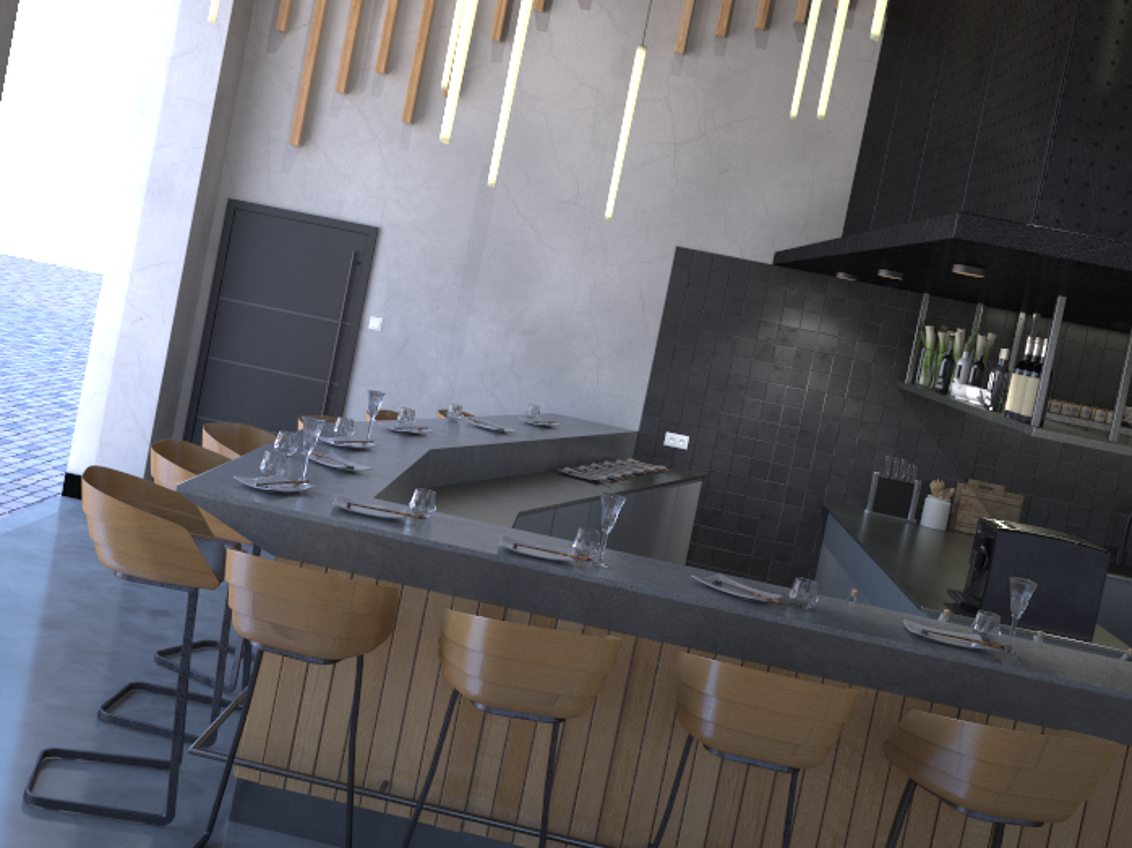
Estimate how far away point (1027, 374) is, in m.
6.33
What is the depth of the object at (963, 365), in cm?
824.2
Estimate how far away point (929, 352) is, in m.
8.59
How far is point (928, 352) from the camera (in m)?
8.66
